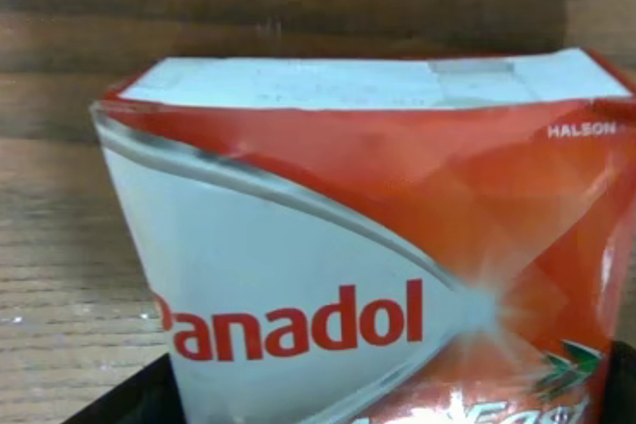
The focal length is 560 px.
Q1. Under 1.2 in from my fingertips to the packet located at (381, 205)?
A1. no

